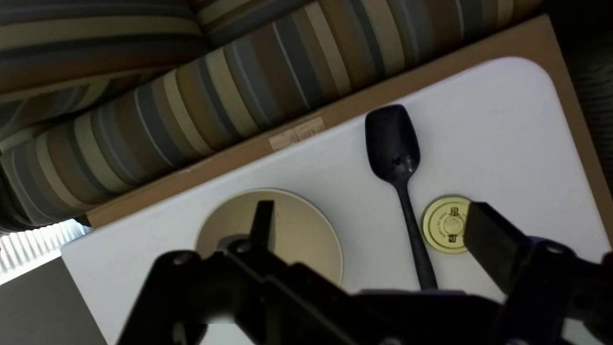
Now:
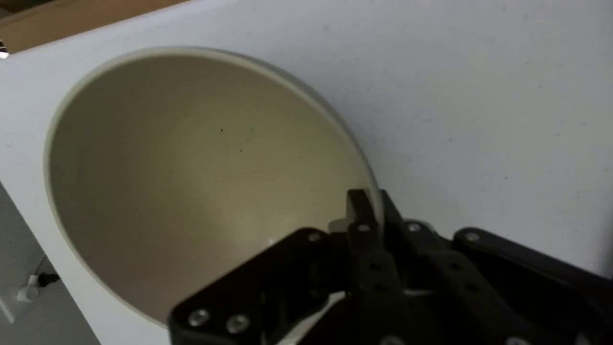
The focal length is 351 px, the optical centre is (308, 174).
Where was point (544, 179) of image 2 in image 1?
[375, 239]
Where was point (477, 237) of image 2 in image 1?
on the gripper
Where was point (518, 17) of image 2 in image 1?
[335, 174]
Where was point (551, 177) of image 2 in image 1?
[377, 237]
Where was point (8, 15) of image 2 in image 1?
[94, 209]
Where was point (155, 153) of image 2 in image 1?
hidden
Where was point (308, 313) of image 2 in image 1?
on the gripper
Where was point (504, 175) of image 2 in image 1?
[356, 241]
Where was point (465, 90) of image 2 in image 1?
[325, 206]
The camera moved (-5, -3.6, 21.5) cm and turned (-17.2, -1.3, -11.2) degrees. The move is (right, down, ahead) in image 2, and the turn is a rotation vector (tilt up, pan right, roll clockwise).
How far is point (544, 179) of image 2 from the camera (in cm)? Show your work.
Match in image 1: (375, 239)
Lens distortion: small
Without the rotation = (375, 239) rotated by (17.2, 1.3, 11.2) degrees = (379, 146)
Shift in x = 379 - 544 = -165 px
Pixels from centre = 379 - 308 = 71 px
Depth = (focal length * move right - pixels from centre * move ahead) / shift = (351 * (-5) - 71 * 21.5) / (-165) = (-1755 - 1526.5) / (-165) = -3281.5 / (-165) = 19.9 cm
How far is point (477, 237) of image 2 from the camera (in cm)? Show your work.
Match in image 1: it moves with the camera, so can't triangulate
Depth by eye ~ 11.9 cm
